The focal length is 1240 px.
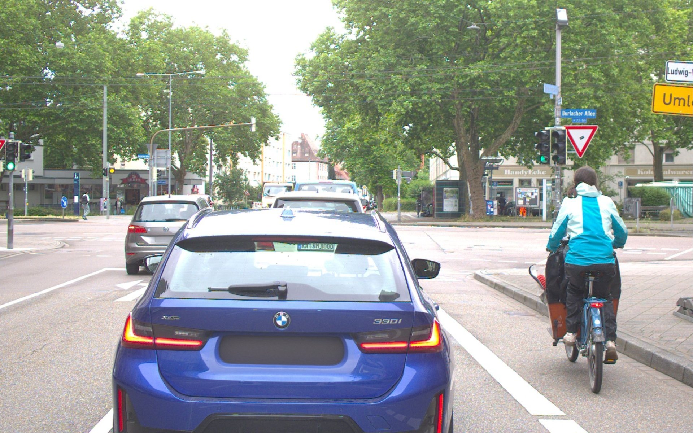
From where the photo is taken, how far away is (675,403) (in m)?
9.59

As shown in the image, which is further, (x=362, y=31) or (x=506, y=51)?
(x=506, y=51)

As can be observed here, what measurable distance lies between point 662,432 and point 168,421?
3787 mm

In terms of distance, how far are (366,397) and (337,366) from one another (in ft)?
0.65

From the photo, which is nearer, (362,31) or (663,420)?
(663,420)

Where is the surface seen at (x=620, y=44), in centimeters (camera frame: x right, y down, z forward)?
(1494, -901, 6695)

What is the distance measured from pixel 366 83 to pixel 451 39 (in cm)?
615

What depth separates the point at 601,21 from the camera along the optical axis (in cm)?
7149

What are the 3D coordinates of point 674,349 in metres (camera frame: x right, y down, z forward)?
(3.21, 1.32, 11.99)

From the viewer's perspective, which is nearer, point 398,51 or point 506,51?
point 398,51

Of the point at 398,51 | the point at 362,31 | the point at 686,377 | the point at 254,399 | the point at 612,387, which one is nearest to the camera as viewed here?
the point at 254,399

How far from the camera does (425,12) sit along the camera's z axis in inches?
2808

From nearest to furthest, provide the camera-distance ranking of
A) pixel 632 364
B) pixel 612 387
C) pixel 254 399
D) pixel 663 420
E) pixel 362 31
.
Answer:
pixel 254 399
pixel 663 420
pixel 612 387
pixel 632 364
pixel 362 31

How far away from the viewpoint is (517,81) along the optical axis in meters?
68.5

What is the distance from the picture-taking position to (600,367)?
9.70 meters

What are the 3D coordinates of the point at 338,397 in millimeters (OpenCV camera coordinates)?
(-25, 859, 5783)

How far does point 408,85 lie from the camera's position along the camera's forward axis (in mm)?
68975

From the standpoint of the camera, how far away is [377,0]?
6997 centimetres

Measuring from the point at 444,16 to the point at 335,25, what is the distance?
32.4 ft

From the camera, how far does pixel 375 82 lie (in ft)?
230

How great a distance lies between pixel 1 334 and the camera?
45.2 ft

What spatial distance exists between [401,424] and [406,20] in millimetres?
63995

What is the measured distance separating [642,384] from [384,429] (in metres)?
5.24
